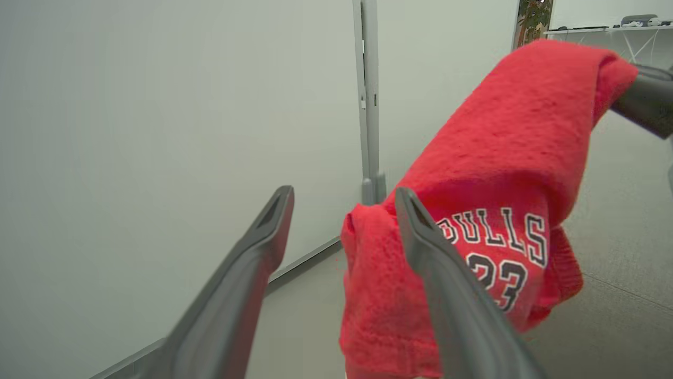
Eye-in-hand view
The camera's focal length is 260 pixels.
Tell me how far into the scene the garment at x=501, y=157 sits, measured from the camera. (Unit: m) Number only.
0.129
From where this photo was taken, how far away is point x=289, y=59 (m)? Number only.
0.567
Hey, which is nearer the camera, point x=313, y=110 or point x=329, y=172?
point x=313, y=110
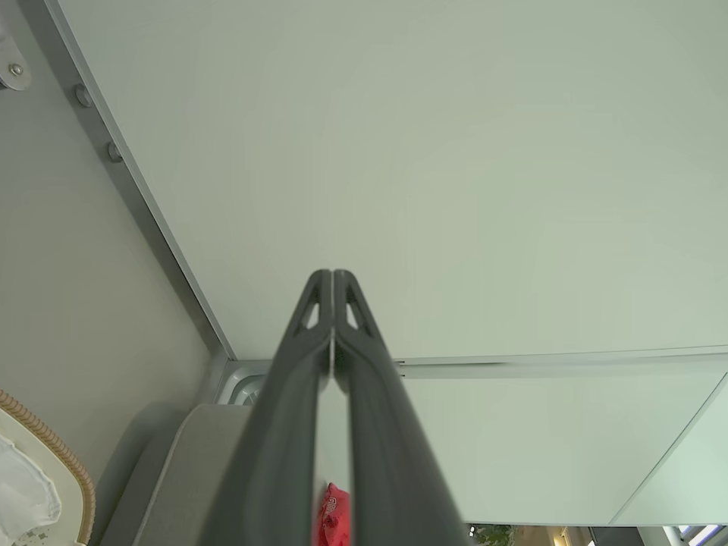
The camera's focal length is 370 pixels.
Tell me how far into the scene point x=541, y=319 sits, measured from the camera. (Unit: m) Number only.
0.789
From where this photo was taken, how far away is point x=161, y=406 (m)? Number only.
0.737
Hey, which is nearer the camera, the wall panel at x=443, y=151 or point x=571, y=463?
wall panel at x=443, y=151
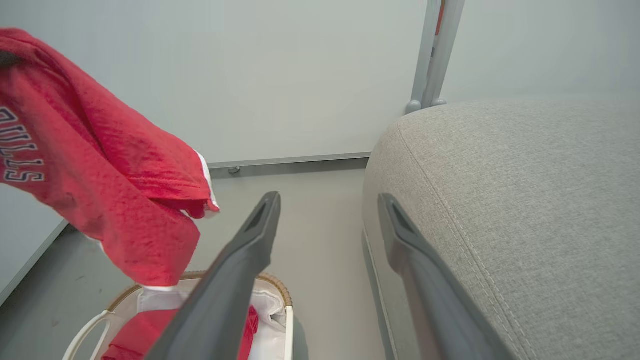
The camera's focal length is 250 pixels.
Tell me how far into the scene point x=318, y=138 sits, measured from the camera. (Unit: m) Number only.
0.725
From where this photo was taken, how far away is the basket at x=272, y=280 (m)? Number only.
0.385
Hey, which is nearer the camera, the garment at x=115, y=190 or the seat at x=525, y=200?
garment
